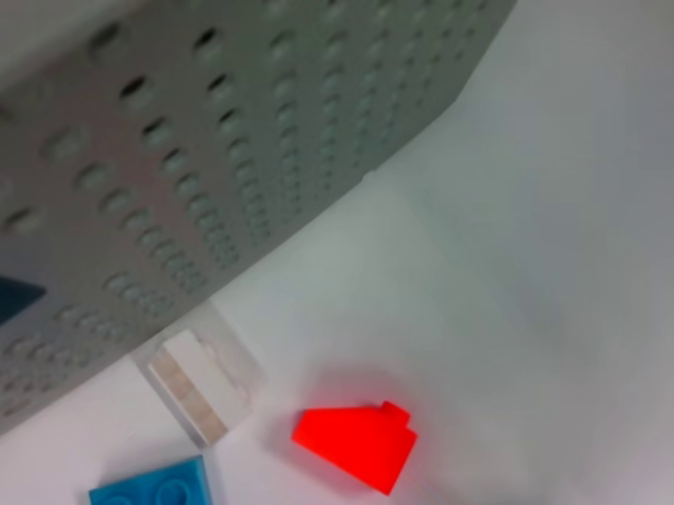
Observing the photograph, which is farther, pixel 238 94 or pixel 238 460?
pixel 238 460

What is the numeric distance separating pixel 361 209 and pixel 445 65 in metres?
0.06

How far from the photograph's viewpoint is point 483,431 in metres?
0.19

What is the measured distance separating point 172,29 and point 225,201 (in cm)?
5.7

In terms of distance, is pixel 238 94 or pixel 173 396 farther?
pixel 173 396

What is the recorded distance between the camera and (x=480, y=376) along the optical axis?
0.647 feet

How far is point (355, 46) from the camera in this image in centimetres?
10.6

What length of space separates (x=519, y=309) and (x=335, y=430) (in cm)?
6.9

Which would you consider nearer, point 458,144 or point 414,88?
point 414,88

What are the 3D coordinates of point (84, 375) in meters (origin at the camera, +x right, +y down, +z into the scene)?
(-0.063, 0.031, 0.168)

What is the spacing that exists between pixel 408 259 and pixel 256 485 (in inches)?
3.24

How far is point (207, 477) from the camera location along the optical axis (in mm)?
189

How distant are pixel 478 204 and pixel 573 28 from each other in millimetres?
71

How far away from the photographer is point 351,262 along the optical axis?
203mm

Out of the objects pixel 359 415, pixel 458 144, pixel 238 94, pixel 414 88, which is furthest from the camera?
pixel 458 144

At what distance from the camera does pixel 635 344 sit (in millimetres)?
200

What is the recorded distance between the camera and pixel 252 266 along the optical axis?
0.20 metres

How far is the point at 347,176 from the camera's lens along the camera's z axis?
175 millimetres

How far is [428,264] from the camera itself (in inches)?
8.00

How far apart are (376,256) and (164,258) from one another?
0.292 ft

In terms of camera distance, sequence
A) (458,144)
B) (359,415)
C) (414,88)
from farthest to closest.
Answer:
(458,144), (359,415), (414,88)

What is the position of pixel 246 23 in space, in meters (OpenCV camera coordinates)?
(-0.010, -0.028, 0.077)

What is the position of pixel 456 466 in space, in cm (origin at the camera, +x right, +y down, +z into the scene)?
(3.8, 6.3, 19.2)
